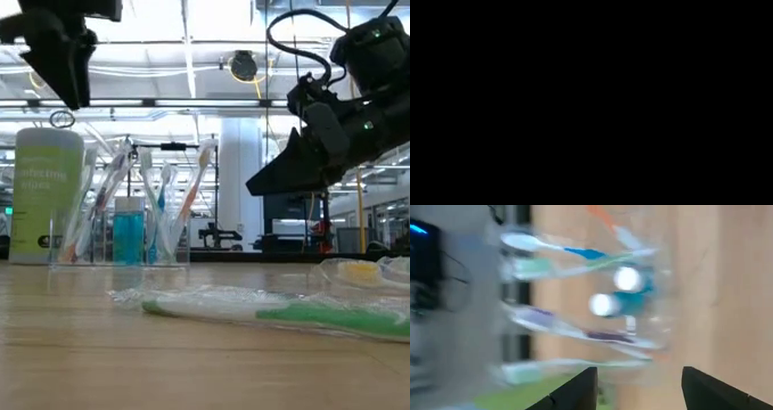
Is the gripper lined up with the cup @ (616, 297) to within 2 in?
yes
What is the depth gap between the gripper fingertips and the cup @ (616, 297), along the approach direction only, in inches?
5.1 in
